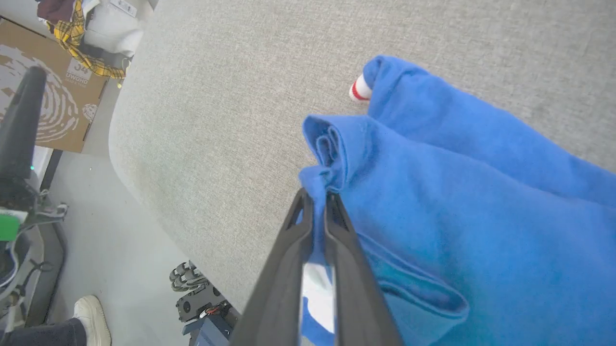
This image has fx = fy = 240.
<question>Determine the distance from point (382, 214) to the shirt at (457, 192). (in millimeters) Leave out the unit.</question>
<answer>40</answer>
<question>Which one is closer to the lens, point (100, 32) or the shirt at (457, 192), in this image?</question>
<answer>shirt at (457, 192)</answer>
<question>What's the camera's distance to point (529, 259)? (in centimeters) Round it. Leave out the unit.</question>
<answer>11</answer>
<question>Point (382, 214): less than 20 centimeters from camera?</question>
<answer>Yes.</answer>
